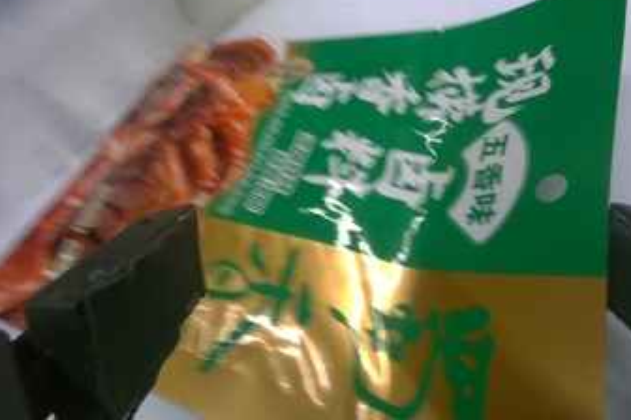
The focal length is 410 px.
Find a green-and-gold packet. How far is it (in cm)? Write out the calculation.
Location: (415, 252)
Opposite edges: (220, 195), (607, 195)
Span in the image = 607 - 220 = 387 px
True span ≈ 12.7 cm
Depth = focal length * true span / span in the image = 410 * 12.7 / 387 = 13.5 cm
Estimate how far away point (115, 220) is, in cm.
16.5
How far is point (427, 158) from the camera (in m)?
0.139
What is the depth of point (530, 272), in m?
0.108
